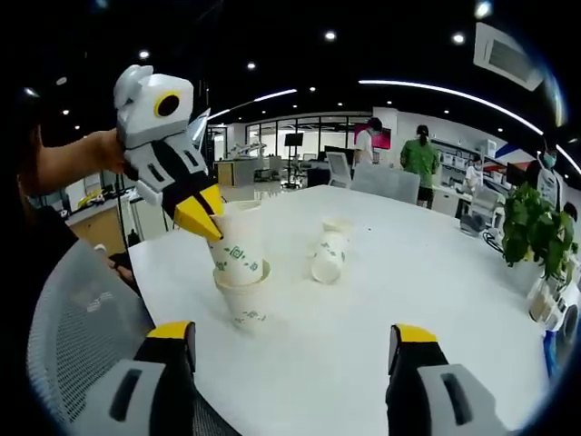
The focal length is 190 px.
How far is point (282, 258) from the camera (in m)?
0.430
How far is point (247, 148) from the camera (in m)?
5.042
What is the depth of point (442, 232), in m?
0.601
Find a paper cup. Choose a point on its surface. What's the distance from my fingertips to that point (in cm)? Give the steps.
Where the fingertips would meet: pixel (307, 312), depth: about 12.8 cm
Paper cup: pixel (239, 253), depth: about 18.4 cm
Forward = object depth - fingertip depth = 18.4 - 12.8 = 5.6 cm
Right of the fingertips: about -6.2 cm
Down from the fingertips: about -3.6 cm
Straight-line distance = sqrt(forward^2 + right^2 + down^2) = sqrt(5.6^2 + (-6.2)^2 + (-3.6)^2) = 9.1 cm
